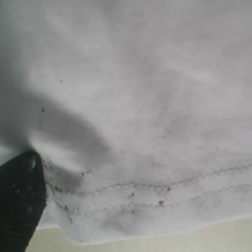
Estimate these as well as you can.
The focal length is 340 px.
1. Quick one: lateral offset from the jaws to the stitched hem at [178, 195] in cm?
left: 0.1 cm
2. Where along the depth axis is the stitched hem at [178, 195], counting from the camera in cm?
12.6 cm
